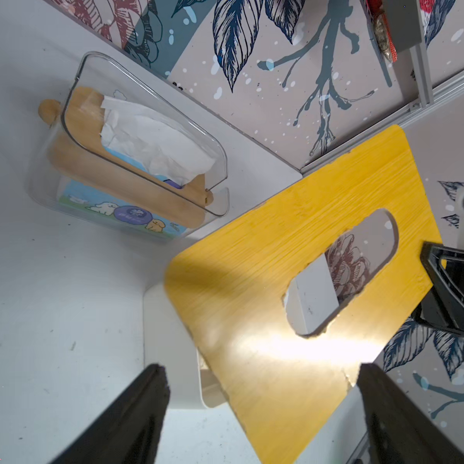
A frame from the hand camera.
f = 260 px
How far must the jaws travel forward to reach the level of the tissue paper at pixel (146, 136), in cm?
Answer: 22.3 centimeters
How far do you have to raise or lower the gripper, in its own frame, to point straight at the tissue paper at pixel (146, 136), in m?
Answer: Up by 0.044 meters
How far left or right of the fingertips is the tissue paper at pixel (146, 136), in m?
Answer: Left by 0.124 meters
